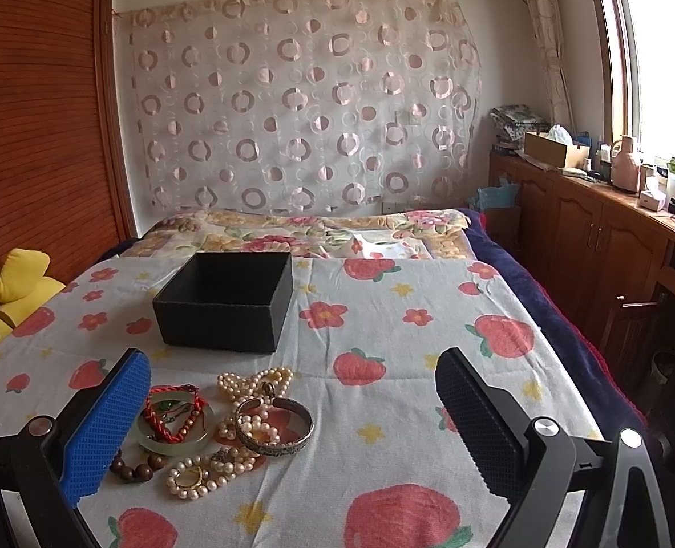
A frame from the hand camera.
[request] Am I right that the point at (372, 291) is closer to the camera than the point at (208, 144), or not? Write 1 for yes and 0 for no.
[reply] 1
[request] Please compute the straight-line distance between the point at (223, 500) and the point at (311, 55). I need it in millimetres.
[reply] 2208
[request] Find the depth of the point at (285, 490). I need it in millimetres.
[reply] 210
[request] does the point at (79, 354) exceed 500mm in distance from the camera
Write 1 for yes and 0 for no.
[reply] 0
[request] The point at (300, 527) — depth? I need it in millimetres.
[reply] 183
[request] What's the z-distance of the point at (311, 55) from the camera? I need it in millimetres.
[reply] 1835
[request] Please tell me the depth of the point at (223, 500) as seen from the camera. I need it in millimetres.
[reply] 197
